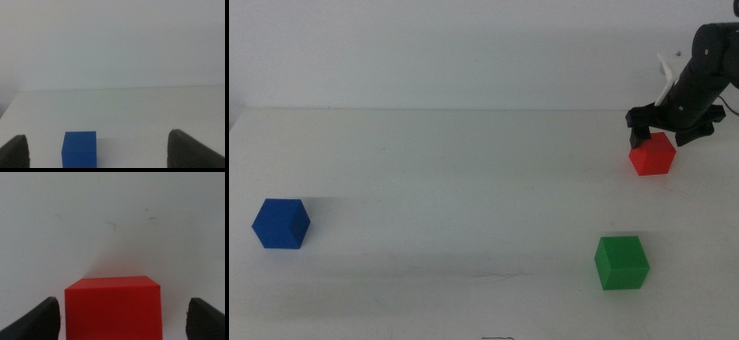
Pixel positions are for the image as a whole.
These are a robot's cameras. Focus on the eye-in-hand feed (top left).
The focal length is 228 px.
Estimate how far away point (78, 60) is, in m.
0.612
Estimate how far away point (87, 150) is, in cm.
31.9
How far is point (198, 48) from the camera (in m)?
0.610
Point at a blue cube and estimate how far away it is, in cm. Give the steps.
Pixel: (80, 154)
Opposite edges: (61, 155), (96, 155)
Size in the image = 96 - 61 = 35 px
Real size ~ 4.9 cm
Distance = focal length * real size / size in the image = 228 * 4.9 / 35 = 31.9 cm
